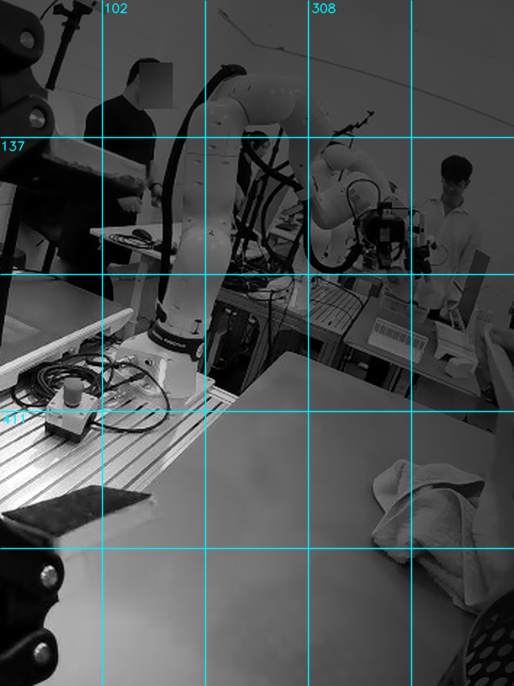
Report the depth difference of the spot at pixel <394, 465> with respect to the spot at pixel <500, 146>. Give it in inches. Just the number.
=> -99.9
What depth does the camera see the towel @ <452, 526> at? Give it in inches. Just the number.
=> 25.6
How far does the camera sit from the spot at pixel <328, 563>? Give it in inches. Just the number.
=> 24.0
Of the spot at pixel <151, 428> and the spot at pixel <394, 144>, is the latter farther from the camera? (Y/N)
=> Y.
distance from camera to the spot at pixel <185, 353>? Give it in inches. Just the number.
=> 45.0
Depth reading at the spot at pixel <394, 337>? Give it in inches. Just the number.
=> 92.9
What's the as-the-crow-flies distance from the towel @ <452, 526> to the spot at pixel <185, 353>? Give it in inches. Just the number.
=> 27.0
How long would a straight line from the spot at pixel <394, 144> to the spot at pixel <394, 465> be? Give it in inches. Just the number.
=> 134.3
